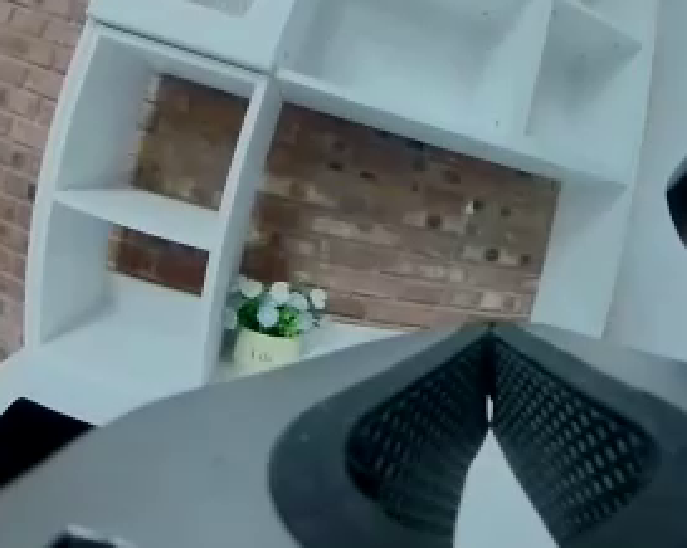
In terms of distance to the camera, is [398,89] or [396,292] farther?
[396,292]

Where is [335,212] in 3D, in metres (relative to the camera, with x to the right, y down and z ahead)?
(-0.020, -0.137, 0.893)

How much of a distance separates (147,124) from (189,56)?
14.78 inches

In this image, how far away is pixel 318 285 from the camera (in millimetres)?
936

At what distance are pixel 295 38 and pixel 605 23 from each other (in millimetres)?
623

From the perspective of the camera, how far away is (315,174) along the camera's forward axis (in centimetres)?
86.7

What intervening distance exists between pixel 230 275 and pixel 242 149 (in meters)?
0.259

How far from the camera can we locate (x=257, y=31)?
1.589 ft

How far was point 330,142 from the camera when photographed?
848 mm

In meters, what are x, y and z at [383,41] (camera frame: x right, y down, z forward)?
(0.059, -0.491, 0.722)

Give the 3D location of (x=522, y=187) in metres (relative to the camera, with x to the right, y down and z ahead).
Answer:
(0.460, -0.211, 0.908)

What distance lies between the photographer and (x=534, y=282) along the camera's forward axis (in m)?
0.985

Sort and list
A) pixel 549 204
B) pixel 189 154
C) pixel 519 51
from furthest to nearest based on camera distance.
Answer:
pixel 549 204 > pixel 189 154 > pixel 519 51

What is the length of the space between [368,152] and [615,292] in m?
0.874

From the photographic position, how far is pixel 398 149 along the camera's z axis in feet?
2.830

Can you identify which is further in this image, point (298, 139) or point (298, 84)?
point (298, 139)

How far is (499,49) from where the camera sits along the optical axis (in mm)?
645

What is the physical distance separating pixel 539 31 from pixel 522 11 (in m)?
0.085

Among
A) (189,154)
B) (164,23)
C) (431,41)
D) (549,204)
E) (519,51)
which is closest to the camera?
(164,23)

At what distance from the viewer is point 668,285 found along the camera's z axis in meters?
0.821

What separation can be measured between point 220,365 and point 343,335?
9.66 inches

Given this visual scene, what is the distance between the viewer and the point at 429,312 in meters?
0.978

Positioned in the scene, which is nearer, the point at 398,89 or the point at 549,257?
the point at 398,89
